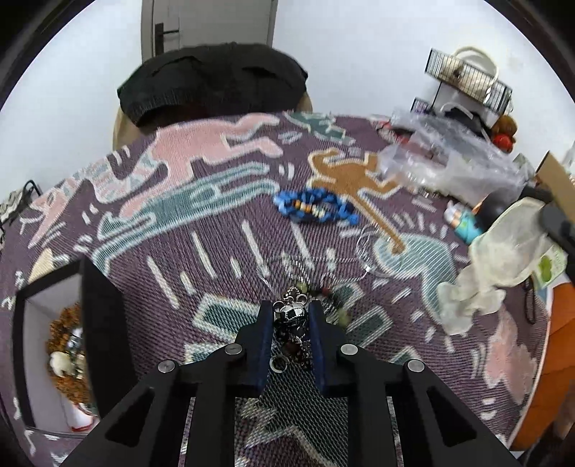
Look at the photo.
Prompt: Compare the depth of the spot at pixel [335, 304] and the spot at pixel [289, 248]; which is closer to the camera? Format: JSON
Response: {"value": "spot at pixel [335, 304]"}

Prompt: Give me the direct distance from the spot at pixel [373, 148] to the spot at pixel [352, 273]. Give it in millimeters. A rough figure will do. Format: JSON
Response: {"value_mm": 276}

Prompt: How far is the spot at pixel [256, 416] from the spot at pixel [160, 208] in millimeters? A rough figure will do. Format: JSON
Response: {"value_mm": 217}

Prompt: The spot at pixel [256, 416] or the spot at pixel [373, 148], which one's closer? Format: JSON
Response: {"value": "spot at pixel [256, 416]"}

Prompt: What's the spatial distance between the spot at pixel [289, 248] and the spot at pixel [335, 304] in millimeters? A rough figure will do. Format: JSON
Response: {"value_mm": 64}

